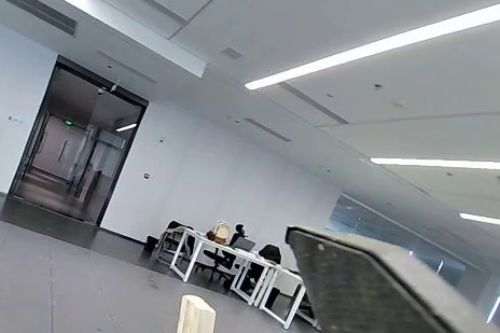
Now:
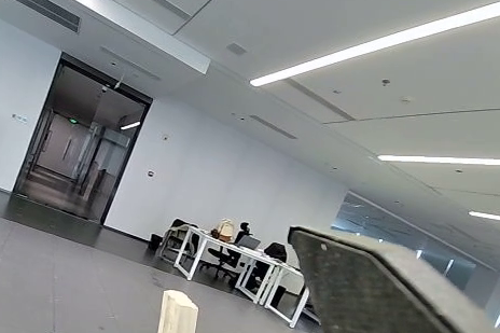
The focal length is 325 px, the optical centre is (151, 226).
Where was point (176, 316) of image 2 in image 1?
[195, 319]
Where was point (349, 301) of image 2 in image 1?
on the gripper
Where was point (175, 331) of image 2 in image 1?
out of view
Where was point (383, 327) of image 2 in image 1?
on the gripper
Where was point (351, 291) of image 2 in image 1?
on the gripper
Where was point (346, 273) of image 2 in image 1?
on the gripper
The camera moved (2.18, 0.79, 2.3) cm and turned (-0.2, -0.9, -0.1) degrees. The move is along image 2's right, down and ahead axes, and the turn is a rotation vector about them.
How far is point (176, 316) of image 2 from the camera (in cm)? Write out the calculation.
Match in image 1: (195, 319)
Lens distortion: small
With the camera's turn undone = (195, 319) rotated by (0.2, 0.9, 0.1) degrees = (200, 318)
Parallax in x = 200 − 176 = 24 px
Pixels from centre = 200 − 151 = 49 px
Depth = (focal length × move right − pixels from centre × move ahead) / parallax = (325 × 2.18 − 49 × 2.3) / 24 = (708.5 − 112.7) / 24 = 595.8 / 24 = 24.8 cm
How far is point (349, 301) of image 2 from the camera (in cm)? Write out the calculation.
Match in image 1: it moves with the camera, so can't triangulate
Depth by eye ≈ 7.0 cm
